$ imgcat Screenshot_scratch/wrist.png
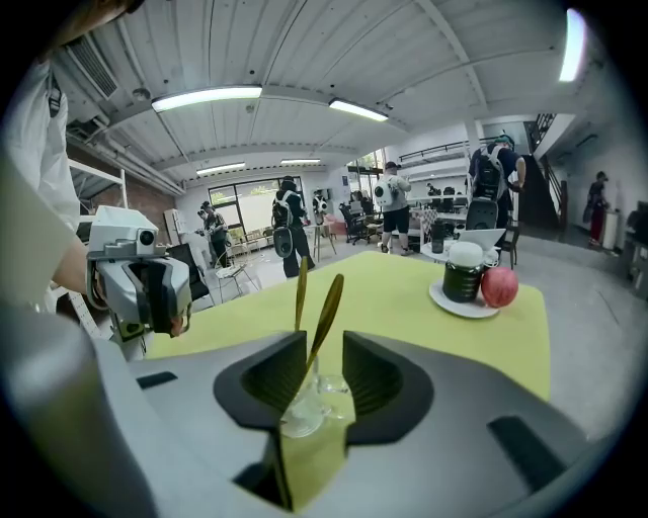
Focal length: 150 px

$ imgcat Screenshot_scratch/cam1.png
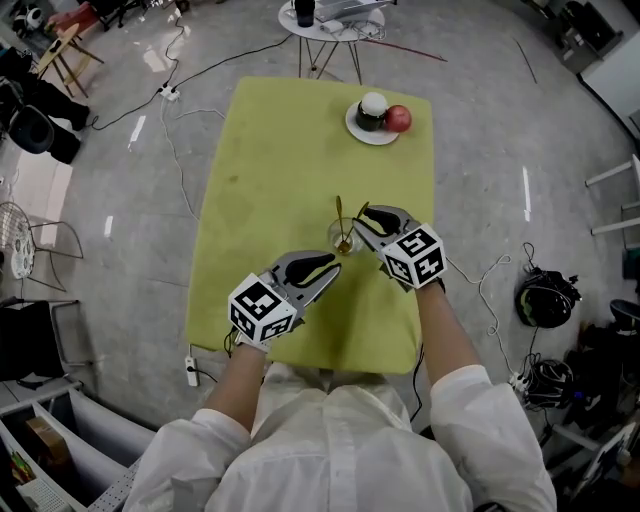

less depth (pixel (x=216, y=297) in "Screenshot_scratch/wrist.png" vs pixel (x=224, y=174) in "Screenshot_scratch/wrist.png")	Pixel (x=216, y=297) in "Screenshot_scratch/wrist.png"
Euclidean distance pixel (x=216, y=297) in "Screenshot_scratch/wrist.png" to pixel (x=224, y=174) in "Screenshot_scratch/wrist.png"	3.85 metres
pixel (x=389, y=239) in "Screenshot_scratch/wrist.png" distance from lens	2.70 metres
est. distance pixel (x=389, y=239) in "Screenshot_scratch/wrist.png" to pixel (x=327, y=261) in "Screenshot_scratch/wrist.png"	1.23 metres
